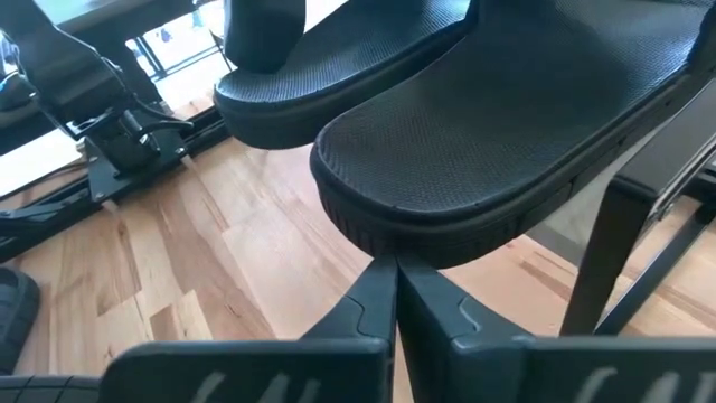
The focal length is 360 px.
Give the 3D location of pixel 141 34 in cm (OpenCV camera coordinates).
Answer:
(-41.0, -30.8, 65.9)

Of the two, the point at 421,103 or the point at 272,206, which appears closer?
the point at 421,103

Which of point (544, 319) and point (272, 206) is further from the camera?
point (272, 206)

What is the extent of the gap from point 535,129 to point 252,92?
117 mm

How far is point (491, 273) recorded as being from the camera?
0.281m

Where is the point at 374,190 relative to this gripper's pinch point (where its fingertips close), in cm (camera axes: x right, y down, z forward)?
(-0.7, -2.2, 0.3)

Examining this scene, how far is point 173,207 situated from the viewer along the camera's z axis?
16.93 inches

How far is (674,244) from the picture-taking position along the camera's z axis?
0.859 ft

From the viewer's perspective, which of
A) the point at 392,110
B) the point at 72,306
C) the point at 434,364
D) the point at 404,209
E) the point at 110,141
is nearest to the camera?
the point at 434,364

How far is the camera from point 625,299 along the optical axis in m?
0.243

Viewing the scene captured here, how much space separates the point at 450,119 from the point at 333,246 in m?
0.224

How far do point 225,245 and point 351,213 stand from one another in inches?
11.43

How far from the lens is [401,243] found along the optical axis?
0.107 meters

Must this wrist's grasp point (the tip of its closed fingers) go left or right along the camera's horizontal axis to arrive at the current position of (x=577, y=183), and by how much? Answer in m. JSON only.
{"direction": "right", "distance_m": 0.059}

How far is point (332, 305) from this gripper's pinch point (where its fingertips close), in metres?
0.199

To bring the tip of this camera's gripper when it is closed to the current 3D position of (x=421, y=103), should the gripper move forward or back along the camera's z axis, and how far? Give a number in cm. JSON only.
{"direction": "forward", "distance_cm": 3.1}

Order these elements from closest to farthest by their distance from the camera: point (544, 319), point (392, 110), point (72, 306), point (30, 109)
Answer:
1. point (392, 110)
2. point (544, 319)
3. point (72, 306)
4. point (30, 109)

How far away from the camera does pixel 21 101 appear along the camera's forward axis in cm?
62.2

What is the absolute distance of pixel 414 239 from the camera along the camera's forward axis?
0.105 m

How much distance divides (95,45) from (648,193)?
0.807 m

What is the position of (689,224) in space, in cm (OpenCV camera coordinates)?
(24.5, 1.7, 27.0)

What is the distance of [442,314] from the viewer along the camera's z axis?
66mm

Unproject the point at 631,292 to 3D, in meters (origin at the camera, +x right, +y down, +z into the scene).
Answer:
(0.183, 0.062, 0.245)

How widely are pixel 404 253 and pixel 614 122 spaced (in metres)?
0.083

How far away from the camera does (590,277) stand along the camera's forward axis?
12.4cm

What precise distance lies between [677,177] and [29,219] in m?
0.591

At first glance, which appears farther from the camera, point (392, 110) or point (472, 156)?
point (392, 110)
